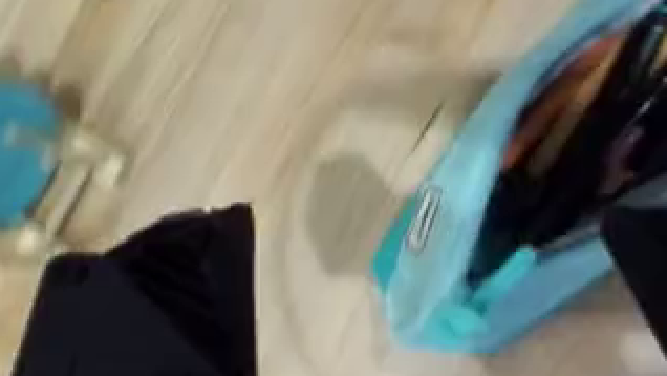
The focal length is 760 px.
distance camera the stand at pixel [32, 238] about 45.3 centimeters
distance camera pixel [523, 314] about 36.0 centimeters
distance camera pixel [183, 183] about 45.0 centimeters
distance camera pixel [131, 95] about 45.8 centimeters
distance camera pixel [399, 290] about 37.8 centimeters
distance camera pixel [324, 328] about 43.1 centimeters
